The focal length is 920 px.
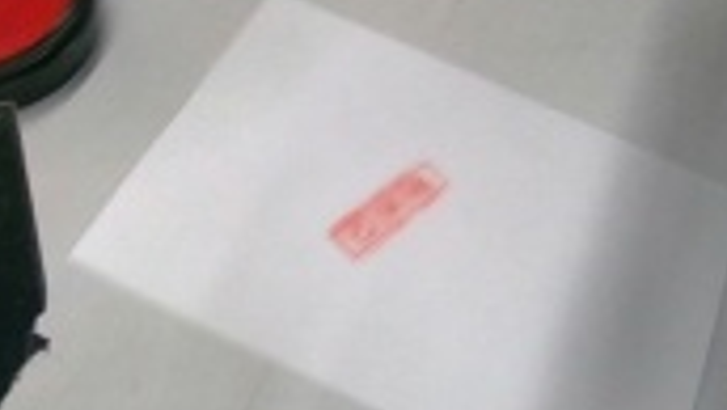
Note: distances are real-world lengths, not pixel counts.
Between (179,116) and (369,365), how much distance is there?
85 millimetres

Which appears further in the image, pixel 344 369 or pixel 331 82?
pixel 331 82

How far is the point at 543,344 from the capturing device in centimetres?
22.3

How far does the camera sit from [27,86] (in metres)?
0.233

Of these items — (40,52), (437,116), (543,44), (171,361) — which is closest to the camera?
(171,361)

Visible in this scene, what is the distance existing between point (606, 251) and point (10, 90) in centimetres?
15.8

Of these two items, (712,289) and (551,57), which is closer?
(712,289)

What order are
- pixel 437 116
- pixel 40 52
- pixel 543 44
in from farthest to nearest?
pixel 543 44
pixel 437 116
pixel 40 52

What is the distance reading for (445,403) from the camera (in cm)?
21.1

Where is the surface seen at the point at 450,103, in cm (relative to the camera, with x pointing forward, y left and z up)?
(25.9, -2.4, 2.8)

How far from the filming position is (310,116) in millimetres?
250

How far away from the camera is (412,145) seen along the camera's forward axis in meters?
0.250

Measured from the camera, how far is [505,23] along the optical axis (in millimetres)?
280

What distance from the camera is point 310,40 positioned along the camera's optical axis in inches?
10.44

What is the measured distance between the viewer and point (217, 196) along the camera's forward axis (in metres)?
0.233

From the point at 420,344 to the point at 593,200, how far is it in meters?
0.067

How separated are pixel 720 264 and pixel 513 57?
8.4cm

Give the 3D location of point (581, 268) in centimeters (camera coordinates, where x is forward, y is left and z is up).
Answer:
(23.6, -5.6, -1.6)

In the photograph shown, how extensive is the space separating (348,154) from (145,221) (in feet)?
0.184

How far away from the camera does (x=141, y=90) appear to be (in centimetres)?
24.7

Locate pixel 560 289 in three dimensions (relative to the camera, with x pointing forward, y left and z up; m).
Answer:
(0.232, -0.050, -0.022)

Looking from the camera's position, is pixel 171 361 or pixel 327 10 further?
pixel 327 10

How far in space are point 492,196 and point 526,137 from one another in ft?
0.077
